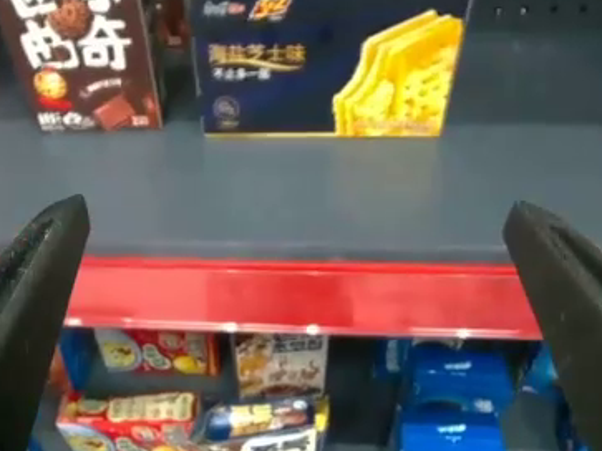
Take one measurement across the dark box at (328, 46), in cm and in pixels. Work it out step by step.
Physical span ≈ 15.0 cm
Edge pixels: (193, 46), (460, 46)
Span in the image = 460 − 193 = 267 px
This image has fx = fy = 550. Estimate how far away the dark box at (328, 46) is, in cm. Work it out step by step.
Depth = focal length × physical span / span in the image = 550 × 15.0 / 267 = 30.9 cm
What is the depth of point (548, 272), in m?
0.105
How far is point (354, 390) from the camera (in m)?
0.640
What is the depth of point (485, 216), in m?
0.296
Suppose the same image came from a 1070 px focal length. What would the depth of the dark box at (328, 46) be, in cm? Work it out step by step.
Depth = focal length × physical span / span in the image = 1070 × 15.0 / 267 = 60.1 cm
